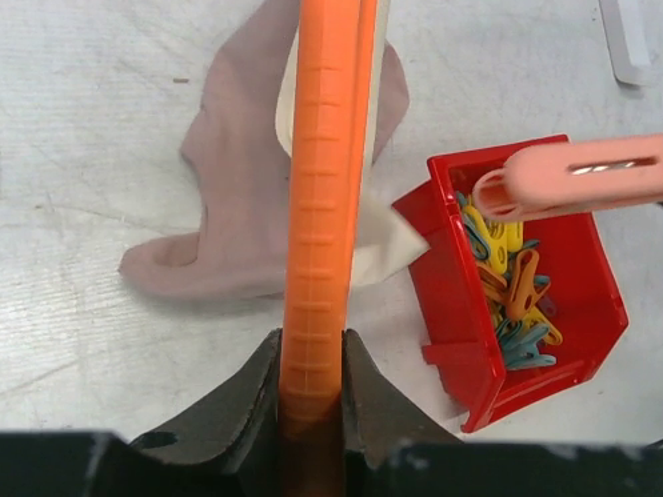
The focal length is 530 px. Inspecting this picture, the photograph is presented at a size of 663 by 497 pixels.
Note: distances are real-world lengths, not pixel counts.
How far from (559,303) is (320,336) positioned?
0.344 m

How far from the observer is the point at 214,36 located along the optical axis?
14.80 inches

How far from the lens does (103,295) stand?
1.027 ft

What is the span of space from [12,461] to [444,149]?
42.0 centimetres

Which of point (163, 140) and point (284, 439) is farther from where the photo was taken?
point (163, 140)

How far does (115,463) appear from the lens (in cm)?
3.8

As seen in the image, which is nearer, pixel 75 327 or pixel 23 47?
pixel 75 327

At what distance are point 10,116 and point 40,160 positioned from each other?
0.031 metres

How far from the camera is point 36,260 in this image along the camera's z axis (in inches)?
11.98

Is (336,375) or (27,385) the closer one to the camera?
(336,375)

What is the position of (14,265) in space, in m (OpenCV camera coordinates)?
(-0.181, 0.010, 0.300)

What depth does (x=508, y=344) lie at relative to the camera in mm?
372

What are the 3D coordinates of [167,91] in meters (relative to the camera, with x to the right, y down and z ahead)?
(-0.109, -0.104, 0.355)

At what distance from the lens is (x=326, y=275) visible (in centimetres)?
9.5

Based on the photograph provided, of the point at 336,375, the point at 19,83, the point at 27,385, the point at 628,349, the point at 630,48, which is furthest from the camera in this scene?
the point at 630,48

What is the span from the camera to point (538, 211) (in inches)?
5.20

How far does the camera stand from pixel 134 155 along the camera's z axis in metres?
0.338

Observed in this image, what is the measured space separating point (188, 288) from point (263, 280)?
0.047m

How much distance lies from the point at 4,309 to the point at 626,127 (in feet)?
1.778

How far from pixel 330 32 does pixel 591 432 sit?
0.434m

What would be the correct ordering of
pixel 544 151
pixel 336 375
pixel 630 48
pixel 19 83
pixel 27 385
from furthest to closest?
1. pixel 630 48
2. pixel 19 83
3. pixel 27 385
4. pixel 544 151
5. pixel 336 375

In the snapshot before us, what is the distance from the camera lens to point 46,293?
0.302 meters

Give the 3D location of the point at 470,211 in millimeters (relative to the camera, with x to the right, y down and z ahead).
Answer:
(95, -25, 360)
